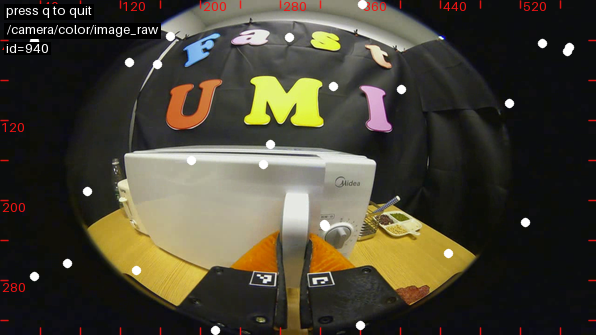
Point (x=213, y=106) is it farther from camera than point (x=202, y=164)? yes
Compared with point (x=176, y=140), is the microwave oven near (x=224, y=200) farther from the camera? no
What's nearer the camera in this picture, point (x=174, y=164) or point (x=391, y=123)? I'd say point (x=174, y=164).
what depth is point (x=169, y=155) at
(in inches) It's 5.1 inches away.
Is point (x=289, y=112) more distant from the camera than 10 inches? yes
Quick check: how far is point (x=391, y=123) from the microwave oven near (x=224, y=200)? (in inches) 31.5 inches or so.
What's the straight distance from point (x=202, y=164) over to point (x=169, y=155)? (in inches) The distance is about 2.3 inches.
